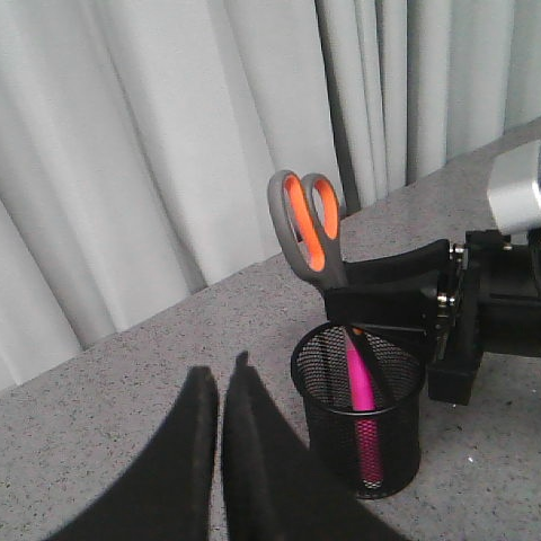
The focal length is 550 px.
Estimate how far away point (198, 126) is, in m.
0.54
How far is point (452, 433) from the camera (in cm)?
42.4
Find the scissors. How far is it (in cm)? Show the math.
Position in the image: (292, 203)
Endpoints: (299, 179), (321, 291)
Size in pixels = √((321 - 299)² + (291 - 179)²) = 114 px
True size ≈ 6.9 cm
Depth = focal length × true size / size in pixels = 550 × 6.9 / 114 = 33.3 cm
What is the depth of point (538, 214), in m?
0.25
